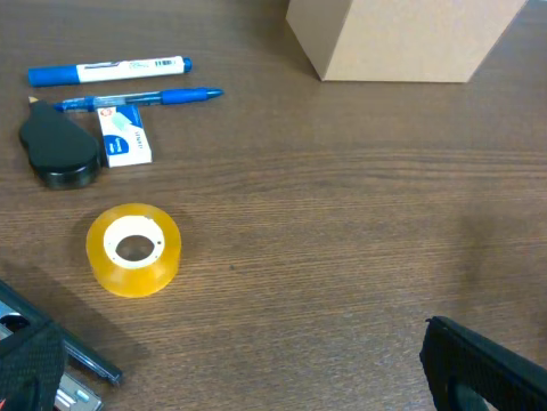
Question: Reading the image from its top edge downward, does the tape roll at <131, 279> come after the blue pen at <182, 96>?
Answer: yes

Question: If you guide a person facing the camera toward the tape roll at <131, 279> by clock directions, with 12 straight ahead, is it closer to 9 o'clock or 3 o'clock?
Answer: 3 o'clock

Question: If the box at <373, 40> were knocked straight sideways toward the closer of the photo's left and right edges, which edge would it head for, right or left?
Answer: right

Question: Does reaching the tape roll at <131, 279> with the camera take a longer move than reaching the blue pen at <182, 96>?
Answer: no

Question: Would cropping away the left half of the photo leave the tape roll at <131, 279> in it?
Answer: no

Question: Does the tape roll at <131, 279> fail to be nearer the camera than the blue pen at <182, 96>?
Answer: no

